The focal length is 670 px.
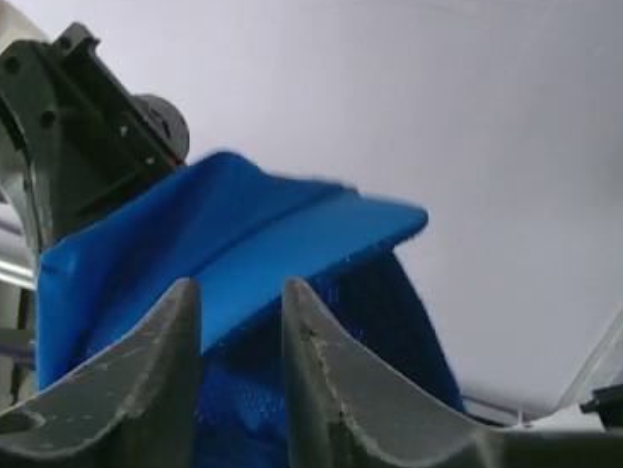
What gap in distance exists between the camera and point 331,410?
8.0cm

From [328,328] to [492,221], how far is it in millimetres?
662

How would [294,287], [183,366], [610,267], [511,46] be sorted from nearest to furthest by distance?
[183,366]
[294,287]
[511,46]
[610,267]

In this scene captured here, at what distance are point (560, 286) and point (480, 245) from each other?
0.105m

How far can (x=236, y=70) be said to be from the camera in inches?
26.84

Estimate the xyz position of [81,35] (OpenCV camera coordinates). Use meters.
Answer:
(-0.102, -0.088, 0.284)

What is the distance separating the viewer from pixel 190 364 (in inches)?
4.95

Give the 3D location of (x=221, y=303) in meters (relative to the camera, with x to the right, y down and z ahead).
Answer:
(-0.026, 0.020, 0.191)

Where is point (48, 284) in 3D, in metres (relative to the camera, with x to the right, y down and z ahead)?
(-0.084, 0.016, 0.210)

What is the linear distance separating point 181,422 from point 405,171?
629mm

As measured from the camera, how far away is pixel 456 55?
0.656 metres

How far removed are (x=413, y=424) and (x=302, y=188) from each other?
156 mm

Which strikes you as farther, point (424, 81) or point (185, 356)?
point (424, 81)

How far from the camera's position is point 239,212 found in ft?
0.717

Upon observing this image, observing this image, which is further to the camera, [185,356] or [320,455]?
[185,356]

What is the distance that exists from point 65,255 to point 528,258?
0.639m

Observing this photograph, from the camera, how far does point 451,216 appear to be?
745mm

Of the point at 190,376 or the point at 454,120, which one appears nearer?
the point at 190,376

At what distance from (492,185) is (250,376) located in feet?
1.875

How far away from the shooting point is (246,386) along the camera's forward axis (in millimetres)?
200

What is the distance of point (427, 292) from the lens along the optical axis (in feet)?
2.619

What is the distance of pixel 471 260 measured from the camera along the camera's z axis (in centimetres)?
77.2

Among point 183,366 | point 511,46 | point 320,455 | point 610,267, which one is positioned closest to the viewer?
point 320,455
